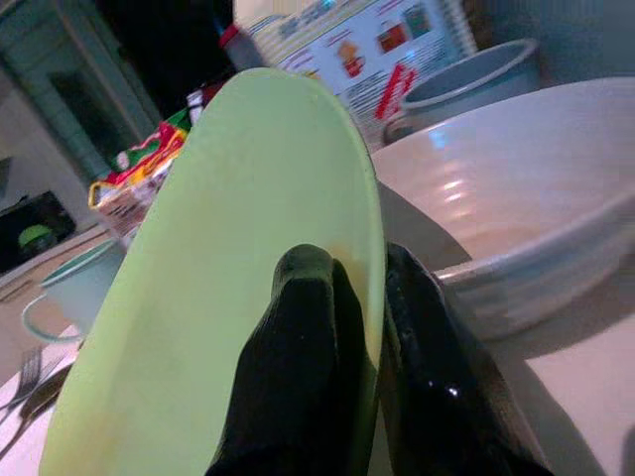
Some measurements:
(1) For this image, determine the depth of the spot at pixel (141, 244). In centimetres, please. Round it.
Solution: Approx. 26 cm
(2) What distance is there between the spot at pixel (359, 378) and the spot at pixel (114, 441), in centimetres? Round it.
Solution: Approx. 19 cm
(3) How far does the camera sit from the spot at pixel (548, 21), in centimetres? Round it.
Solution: Approx. 23 cm
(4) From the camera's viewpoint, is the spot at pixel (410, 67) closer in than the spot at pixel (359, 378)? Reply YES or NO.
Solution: NO
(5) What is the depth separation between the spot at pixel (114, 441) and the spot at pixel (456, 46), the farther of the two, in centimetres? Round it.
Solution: Approx. 8 cm
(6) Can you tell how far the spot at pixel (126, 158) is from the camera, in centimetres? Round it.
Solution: Approx. 59 cm
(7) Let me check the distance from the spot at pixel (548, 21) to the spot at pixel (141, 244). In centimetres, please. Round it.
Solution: Approx. 28 cm
